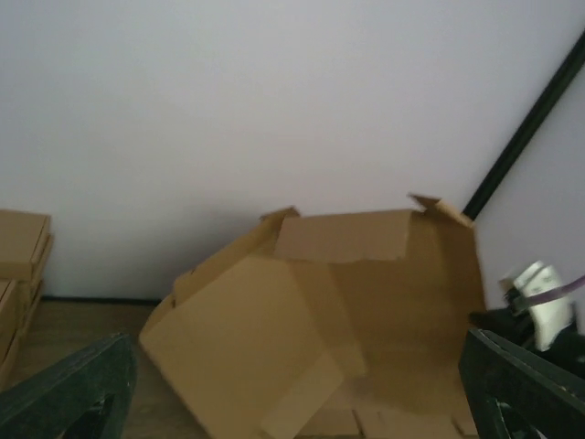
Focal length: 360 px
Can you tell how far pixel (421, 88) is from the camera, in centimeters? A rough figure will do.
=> Pixel (421, 88) sits about 69 cm away.
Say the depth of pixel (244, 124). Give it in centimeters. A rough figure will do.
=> That's 61 cm.
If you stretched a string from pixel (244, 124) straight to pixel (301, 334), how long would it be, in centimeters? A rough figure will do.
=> They're about 36 cm apart.
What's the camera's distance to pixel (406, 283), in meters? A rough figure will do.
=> Its depth is about 0.49 m.
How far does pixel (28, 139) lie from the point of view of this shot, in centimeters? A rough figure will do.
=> The depth is 52 cm.
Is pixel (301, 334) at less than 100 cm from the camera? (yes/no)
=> Yes
